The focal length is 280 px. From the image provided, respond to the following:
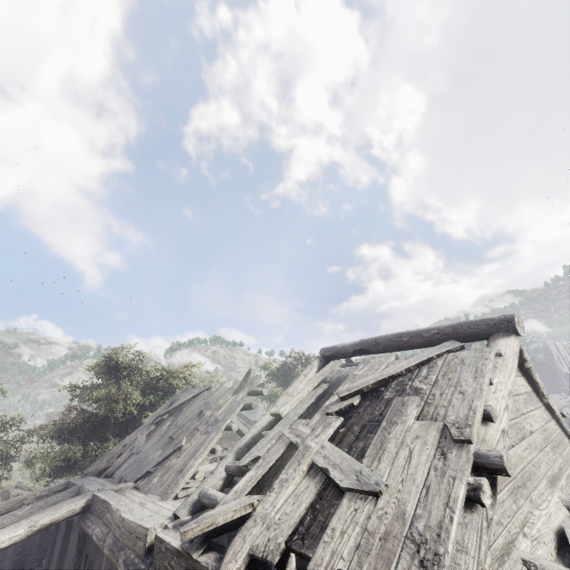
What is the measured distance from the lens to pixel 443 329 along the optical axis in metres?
5.99

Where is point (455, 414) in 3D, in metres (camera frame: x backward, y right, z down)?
(-3.64, 2.18, 1.65)

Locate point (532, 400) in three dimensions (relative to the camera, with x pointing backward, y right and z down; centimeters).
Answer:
(-539, 467, 218)

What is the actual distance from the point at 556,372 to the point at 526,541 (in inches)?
2435

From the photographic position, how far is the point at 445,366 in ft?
16.1

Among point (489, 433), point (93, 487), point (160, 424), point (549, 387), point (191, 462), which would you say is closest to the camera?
point (489, 433)

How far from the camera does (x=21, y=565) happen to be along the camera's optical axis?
762 inches

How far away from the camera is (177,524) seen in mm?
4746

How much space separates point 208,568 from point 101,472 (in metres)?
10.7

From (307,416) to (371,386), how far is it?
1.37 metres

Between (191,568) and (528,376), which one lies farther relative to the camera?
(528,376)

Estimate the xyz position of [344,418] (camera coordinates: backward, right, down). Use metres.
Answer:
(-4.84, 1.01, 2.26)

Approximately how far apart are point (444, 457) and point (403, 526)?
0.91m

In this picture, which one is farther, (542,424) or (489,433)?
(542,424)

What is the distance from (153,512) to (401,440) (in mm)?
5596

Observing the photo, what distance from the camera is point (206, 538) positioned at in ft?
11.9

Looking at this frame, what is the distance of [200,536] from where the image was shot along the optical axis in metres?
3.68

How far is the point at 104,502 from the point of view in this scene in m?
6.93

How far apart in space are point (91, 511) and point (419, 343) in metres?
9.26

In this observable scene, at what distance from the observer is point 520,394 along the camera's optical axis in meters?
4.97

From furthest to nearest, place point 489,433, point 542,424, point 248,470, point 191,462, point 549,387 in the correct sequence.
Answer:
point 549,387
point 191,462
point 542,424
point 248,470
point 489,433

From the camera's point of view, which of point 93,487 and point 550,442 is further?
point 93,487

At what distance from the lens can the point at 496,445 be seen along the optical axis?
3260mm
